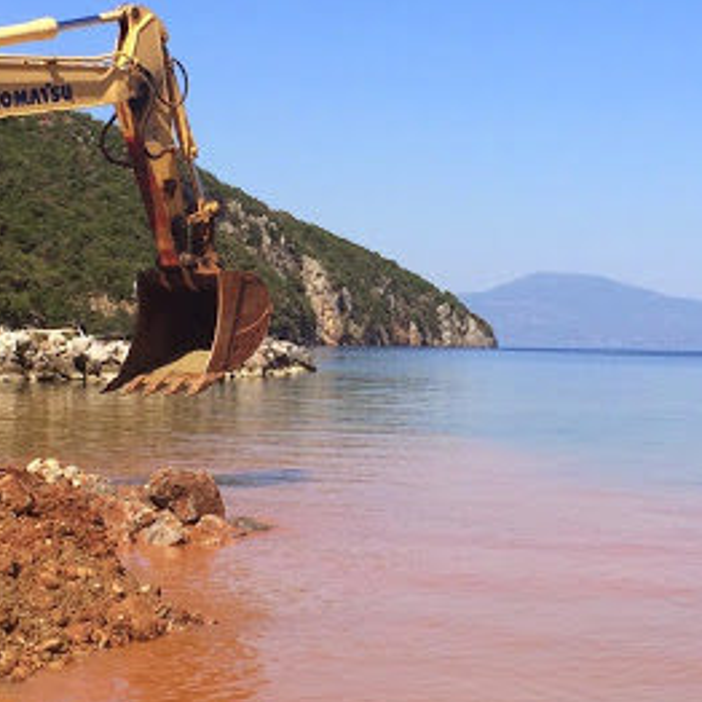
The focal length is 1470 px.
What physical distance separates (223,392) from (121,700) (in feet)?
141

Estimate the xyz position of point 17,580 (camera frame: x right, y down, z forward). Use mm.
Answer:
(-2558, 1757, 11387)

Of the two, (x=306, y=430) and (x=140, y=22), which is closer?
(x=140, y=22)

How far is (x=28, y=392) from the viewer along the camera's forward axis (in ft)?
150

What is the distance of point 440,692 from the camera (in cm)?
1001

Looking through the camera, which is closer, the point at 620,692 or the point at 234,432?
the point at 620,692

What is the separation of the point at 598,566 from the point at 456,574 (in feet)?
5.27

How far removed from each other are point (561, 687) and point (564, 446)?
2137 centimetres

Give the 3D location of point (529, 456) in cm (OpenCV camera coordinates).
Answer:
(345, 205, 2841)

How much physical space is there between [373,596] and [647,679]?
358 centimetres

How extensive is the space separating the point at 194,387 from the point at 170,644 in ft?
26.8

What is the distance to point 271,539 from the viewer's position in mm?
16664

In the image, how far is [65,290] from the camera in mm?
80022

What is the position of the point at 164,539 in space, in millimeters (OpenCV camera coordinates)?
(-1999, 2029, 15899)

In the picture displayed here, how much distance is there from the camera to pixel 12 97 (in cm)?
1822

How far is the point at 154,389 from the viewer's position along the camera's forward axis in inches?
773

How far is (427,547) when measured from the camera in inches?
645

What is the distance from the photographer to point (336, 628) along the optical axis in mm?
12053

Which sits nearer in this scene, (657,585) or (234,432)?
(657,585)

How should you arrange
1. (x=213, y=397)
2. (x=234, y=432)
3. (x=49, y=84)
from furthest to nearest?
(x=213, y=397)
(x=234, y=432)
(x=49, y=84)

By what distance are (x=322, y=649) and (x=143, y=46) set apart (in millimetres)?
10927

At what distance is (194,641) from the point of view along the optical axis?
11343 millimetres

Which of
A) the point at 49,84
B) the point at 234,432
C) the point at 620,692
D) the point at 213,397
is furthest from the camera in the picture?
the point at 213,397
